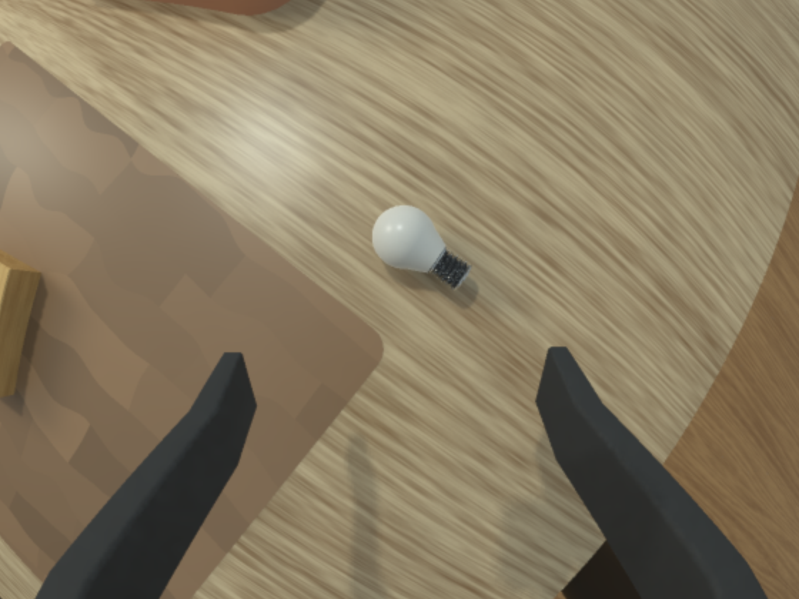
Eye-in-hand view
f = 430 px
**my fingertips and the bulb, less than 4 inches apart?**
Yes

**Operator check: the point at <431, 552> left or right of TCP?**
Right

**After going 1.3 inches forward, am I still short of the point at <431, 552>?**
No

